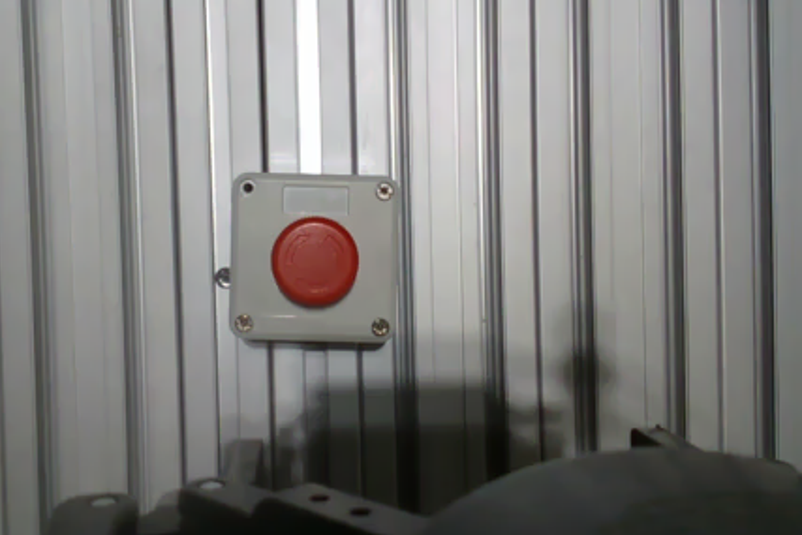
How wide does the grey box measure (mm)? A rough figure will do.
Around 69 mm, I'd say.
